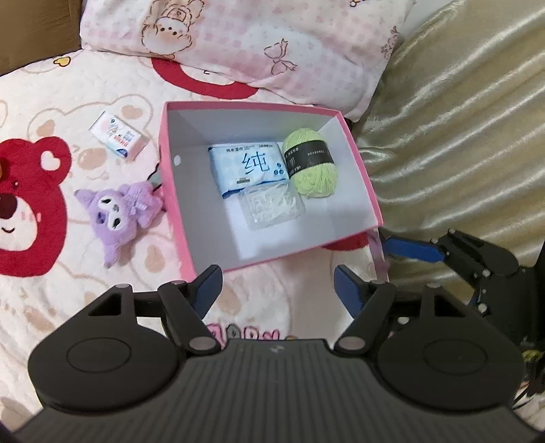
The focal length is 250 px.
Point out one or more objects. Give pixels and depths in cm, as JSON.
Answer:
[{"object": "purple plush", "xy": [121, 213], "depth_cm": 26.7}]

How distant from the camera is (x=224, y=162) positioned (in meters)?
0.37

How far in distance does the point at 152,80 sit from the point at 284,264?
14.99 inches

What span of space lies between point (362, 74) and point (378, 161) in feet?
1.27

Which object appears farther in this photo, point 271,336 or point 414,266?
point 414,266

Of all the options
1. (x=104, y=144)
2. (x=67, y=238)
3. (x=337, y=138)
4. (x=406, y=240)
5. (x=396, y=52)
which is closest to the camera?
(x=406, y=240)

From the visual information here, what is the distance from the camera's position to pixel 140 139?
322mm

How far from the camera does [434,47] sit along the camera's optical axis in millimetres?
543

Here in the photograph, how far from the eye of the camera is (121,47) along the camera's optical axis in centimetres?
32.0

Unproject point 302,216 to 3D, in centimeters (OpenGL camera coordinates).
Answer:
(4.6, -0.9, -42.7)

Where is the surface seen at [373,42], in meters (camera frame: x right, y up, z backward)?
(0.195, 0.335, -0.400)

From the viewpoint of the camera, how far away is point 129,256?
287mm

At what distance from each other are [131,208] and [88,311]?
24.6cm

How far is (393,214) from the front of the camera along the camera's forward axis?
28.44 inches

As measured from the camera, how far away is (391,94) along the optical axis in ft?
2.38

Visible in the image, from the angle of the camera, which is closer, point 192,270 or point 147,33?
point 192,270

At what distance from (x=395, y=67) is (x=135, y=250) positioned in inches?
34.14

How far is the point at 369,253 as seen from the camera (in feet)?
1.54
